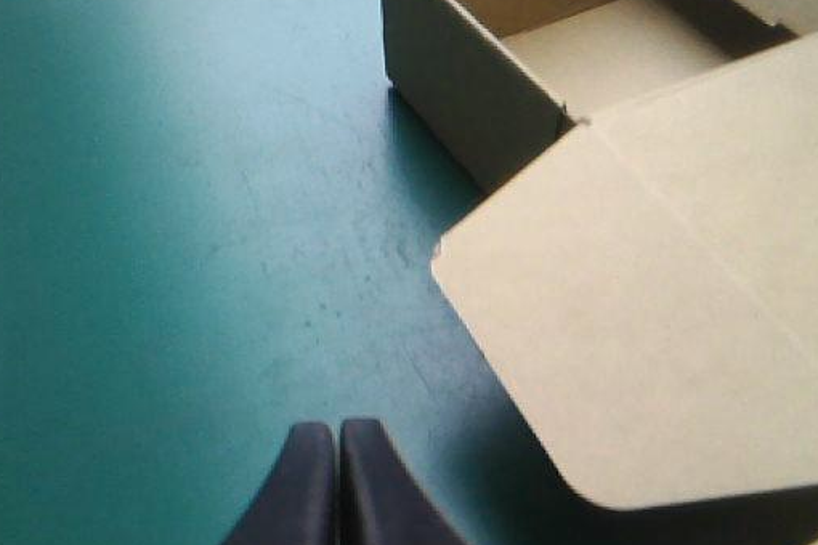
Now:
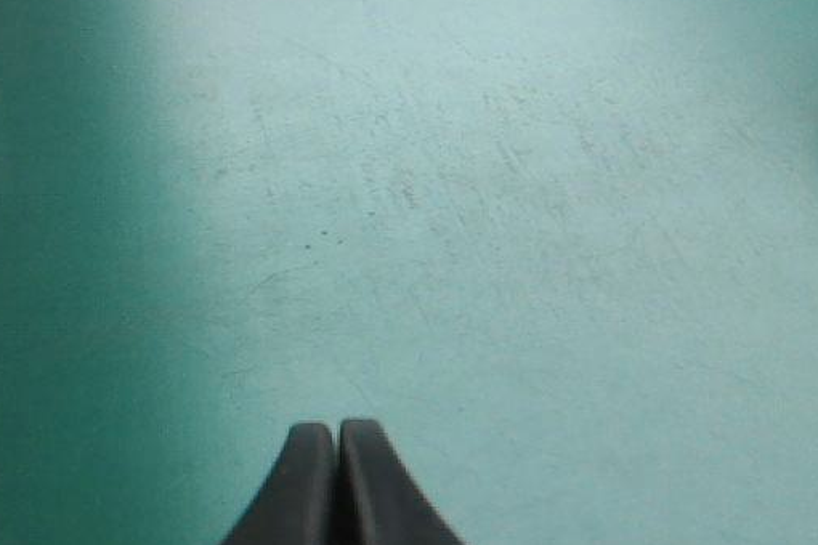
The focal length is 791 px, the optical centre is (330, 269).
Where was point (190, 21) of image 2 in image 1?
[167, 74]
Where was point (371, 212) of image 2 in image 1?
[366, 276]
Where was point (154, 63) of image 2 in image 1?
[137, 128]
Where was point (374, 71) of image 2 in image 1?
[356, 111]
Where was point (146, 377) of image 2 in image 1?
[167, 487]
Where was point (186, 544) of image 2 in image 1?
out of view
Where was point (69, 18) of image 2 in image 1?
[47, 85]
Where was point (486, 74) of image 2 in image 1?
hidden
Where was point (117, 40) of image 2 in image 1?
[98, 106]
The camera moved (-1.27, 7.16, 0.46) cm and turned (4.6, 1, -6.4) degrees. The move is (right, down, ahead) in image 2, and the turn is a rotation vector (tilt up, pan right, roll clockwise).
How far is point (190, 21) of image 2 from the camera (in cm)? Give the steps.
Match in image 1: (167, 74)
Lens distortion: small
With the camera's turn undone = (167, 74) rotated by (-4.6, -1, 6.4) degrees = (174, 122)
Shift in y = 122 - 21 = 101 px
Pixels from centre = 122 - 269 = -147 px
Depth = (focal length * move down - pixels from centre * move ahead) / shift = (791 * 7.16 - (-147) * 0.46) / 101 = (5663.56 - (-67.62)) / 101 = 5731.18 / 101 = 56.7 cm
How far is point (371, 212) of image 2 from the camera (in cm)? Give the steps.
Match in image 1: (366, 276)
Lens distortion: small
With the camera's turn undone = (366, 276) rotated by (-4.6, -1, 6.4) degrees = (348, 343)
Shift in y = 343 - 212 = 131 px
Pixels from centre = 343 - 269 = 74 px
Depth = (focal length * move down - pixels from centre * move ahead) / shift = (791 * 7.16 - 74 * 0.46) / 131 = (5663.56 - 34.04) / 131 = 5629.52 / 131 = 43.0 cm
